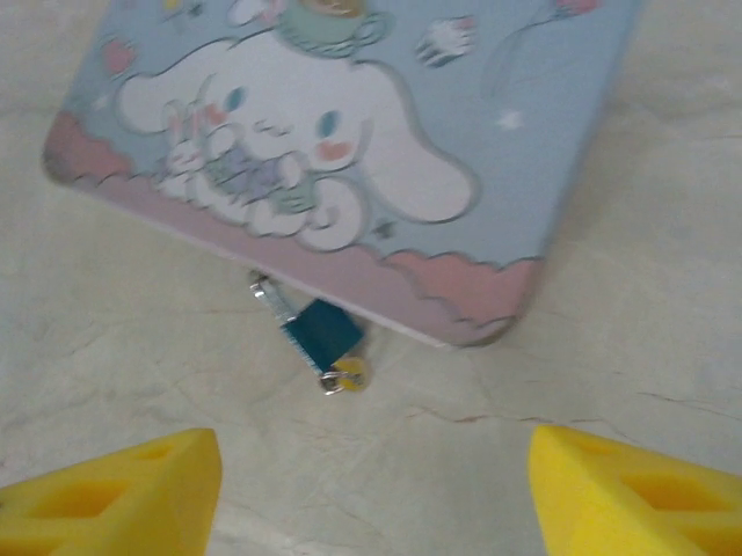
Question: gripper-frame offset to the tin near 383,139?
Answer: Right: 0.003 m, up: 0.052 m and forward: 0.059 m

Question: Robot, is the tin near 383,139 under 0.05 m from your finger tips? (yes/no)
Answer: No

